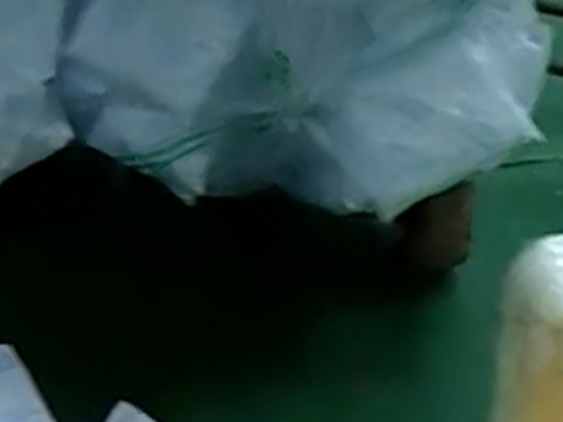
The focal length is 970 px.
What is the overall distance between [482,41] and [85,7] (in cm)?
32.1

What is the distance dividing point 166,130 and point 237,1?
0.437 feet

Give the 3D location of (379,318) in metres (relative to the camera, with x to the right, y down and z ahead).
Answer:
(0.105, 0.114, 1.028)

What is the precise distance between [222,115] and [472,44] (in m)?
0.214

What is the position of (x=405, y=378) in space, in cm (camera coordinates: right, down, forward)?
(13.6, 18.4, 105.6)

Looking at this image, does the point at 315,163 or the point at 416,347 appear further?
the point at 416,347

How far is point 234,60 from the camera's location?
0.743m

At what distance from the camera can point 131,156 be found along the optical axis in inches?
32.78

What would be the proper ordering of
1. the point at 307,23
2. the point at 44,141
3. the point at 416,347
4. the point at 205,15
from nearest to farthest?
the point at 307,23
the point at 205,15
the point at 44,141
the point at 416,347

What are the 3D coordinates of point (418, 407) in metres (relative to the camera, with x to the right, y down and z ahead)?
(0.152, 0.218, 1.066)

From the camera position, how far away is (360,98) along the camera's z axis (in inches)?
31.83

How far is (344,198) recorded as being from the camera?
31.62 inches

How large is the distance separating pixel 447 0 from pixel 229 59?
0.642ft

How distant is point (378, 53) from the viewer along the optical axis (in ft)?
2.652

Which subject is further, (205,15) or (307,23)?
(205,15)

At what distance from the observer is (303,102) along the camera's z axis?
2.477 ft

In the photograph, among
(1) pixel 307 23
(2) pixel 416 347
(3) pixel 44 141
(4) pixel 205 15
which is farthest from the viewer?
(2) pixel 416 347

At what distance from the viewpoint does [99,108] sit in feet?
2.694

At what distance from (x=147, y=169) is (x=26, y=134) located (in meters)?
0.105

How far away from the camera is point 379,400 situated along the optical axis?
1.059 m

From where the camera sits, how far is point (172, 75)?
2.515ft

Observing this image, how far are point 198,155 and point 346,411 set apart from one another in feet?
1.295

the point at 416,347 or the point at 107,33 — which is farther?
the point at 416,347
